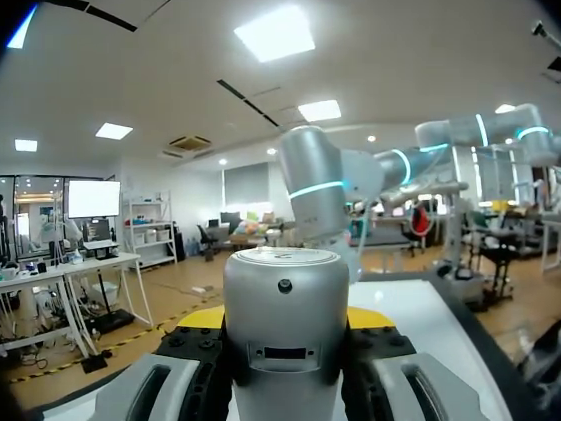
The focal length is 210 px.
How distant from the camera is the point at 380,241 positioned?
5.063 feet

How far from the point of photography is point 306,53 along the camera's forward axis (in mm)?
1758

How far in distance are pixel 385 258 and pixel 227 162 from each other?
440.1 cm

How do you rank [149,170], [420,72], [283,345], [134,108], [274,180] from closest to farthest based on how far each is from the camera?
[283,345], [420,72], [134,108], [149,170], [274,180]

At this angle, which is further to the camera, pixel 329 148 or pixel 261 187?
pixel 261 187

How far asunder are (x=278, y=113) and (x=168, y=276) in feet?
11.30

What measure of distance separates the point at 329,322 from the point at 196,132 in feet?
13.50

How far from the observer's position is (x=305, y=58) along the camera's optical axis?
6.045ft

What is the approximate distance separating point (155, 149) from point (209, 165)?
1739mm

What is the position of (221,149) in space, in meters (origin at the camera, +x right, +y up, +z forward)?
(-1.357, 1.401, 4.599)

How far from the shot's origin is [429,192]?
1460mm

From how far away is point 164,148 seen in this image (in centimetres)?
400.3

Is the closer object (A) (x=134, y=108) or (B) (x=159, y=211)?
(A) (x=134, y=108)

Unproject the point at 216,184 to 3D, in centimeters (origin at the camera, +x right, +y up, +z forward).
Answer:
(-195.0, 79.6, 623.0)

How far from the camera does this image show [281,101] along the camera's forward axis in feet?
9.28

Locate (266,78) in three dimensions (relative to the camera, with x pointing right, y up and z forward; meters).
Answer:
(-0.185, 1.597, 2.203)

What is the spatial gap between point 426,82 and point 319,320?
3.22 meters

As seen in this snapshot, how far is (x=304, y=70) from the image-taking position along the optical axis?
6.804 feet

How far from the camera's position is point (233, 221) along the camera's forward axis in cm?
575.4

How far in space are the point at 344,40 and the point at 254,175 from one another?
14.353ft

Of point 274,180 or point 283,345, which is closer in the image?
point 283,345

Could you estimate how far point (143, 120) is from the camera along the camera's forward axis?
102.81 inches

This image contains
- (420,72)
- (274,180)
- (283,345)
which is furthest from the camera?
(274,180)
